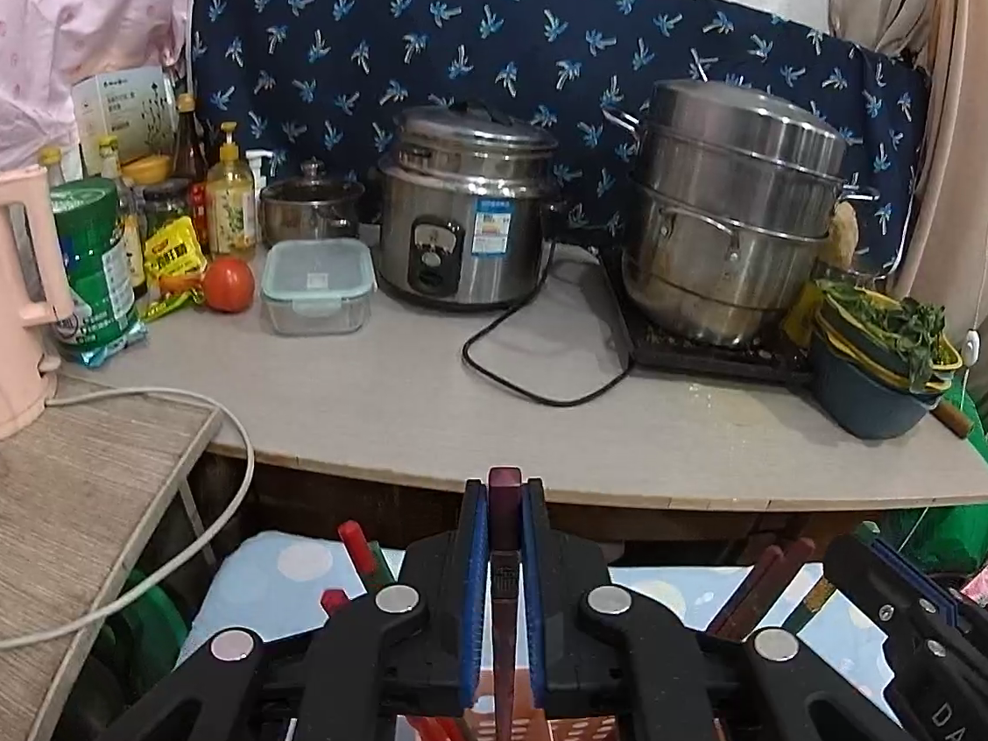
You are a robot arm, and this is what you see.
Input: Give me the signed offset of the rice cooker from the camera along each of the axes x right, y down, z forward, in inches.
Output: [-1.7, -7.2, 25.9]
